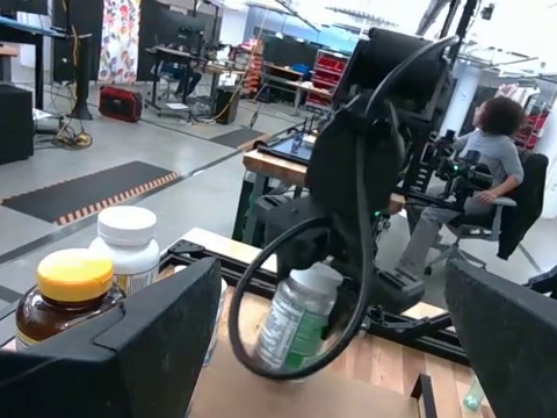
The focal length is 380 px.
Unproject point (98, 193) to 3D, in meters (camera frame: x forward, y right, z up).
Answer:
(3.057, -1.412, 0.123)

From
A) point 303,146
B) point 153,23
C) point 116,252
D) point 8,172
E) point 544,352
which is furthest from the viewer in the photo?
point 153,23

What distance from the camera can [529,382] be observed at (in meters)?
0.069

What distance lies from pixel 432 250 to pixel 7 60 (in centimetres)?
408.9

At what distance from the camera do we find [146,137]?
15.668 ft

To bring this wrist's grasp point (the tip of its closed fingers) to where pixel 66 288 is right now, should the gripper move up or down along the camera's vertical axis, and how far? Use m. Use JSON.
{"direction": "down", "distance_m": 0.034}

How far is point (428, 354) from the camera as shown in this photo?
27.59 inches

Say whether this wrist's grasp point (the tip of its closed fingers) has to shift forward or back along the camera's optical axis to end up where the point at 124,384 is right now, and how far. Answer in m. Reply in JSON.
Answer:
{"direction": "back", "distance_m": 0.047}

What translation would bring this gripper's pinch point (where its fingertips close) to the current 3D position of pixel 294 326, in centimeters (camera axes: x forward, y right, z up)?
(21.6, -0.4, -8.2)

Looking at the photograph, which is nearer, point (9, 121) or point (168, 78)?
point (9, 121)

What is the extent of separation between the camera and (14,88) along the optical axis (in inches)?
125.09

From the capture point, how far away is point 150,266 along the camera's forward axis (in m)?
0.376

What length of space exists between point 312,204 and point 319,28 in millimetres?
5564

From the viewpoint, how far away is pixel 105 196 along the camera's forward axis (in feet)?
9.963

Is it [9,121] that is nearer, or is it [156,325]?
[156,325]

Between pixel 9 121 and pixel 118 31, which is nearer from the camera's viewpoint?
pixel 9 121

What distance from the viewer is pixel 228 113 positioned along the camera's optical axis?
588.9cm

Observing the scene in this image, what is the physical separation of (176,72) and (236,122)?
1143 millimetres

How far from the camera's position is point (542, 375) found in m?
0.066

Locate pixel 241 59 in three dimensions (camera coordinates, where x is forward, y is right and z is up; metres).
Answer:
(5.631, -0.530, 2.212)

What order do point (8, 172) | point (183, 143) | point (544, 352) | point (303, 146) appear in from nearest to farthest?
point (544, 352), point (303, 146), point (8, 172), point (183, 143)

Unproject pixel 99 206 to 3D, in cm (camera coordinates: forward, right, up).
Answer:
(287.7, -132.0, 2.1)

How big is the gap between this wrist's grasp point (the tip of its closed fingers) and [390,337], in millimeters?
679

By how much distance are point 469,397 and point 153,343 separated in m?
0.704

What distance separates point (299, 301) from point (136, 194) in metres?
3.119

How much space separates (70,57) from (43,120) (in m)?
0.986

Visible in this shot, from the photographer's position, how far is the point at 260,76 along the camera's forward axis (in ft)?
18.703
